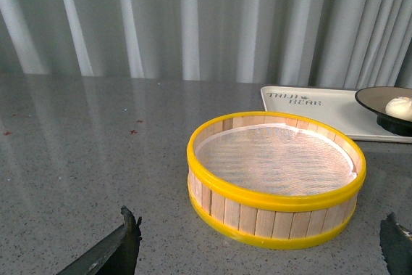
Where is the steamer basket at (275, 179) left-right relative to the gripper fingers, and how far? Tell me briefly.
Answer:
For the steamer basket at (275, 179): 47 mm right.
The steamer basket at (275, 179) — how far ahead of the fingertips along the approach axis? Tell me briefly.
Answer:
233 mm ahead.
